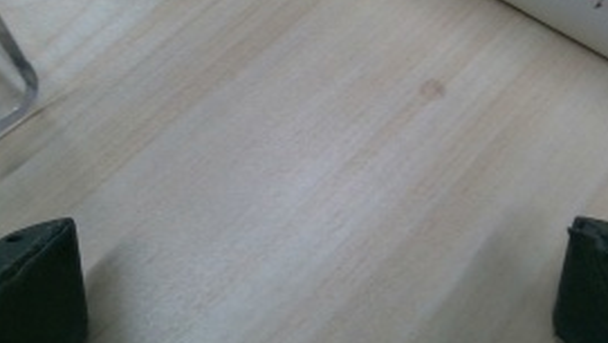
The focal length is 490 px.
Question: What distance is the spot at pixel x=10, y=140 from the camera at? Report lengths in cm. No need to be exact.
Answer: ~11 centimetres

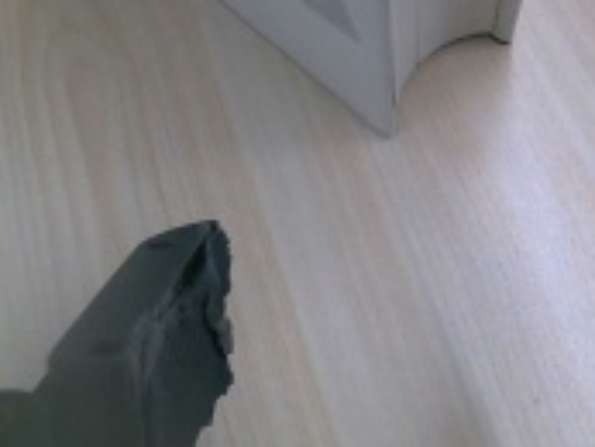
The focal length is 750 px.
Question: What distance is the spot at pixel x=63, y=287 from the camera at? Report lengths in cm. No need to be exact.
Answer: ~19 centimetres

